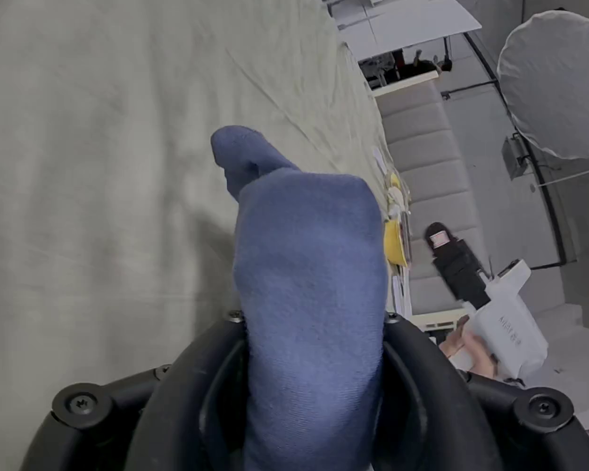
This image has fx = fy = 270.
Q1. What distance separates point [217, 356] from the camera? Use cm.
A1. ~7.9 cm.

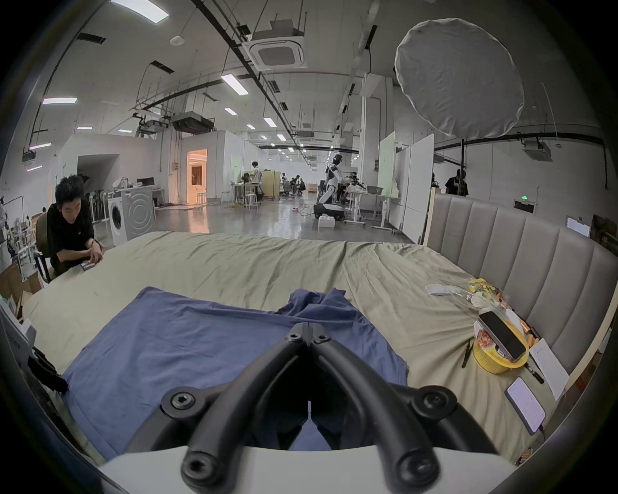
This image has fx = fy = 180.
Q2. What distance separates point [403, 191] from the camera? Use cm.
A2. ~323.6 cm.

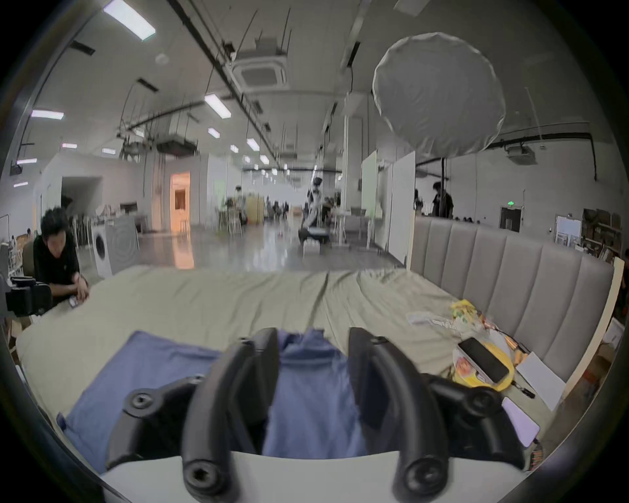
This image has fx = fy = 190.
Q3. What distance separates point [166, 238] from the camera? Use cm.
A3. ~464.0 cm.

